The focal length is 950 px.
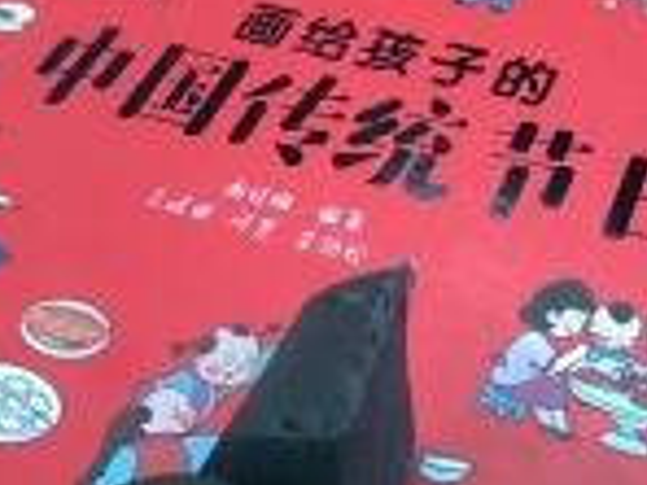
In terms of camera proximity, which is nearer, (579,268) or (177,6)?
(579,268)

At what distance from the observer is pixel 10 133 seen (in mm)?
161

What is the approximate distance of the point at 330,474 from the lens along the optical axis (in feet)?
0.227

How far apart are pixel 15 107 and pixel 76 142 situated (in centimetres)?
1.5

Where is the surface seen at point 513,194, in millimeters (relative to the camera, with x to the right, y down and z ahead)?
(27, -7, 131)

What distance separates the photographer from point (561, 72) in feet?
0.469

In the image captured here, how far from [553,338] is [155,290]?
54 mm

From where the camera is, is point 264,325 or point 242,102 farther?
point 242,102

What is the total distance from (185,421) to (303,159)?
0.043 m

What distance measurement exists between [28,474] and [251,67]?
0.231ft

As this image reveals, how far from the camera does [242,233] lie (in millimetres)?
138

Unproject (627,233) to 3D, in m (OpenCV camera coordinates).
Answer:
(0.041, -0.001, 0.123)

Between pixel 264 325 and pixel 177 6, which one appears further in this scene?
pixel 177 6

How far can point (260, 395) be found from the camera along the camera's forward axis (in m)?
0.076

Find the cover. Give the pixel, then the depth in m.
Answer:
(434, 93), 0.146 m

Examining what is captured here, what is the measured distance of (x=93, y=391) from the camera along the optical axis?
0.419 feet

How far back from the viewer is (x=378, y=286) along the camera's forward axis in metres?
0.095

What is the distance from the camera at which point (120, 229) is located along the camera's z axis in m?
0.143
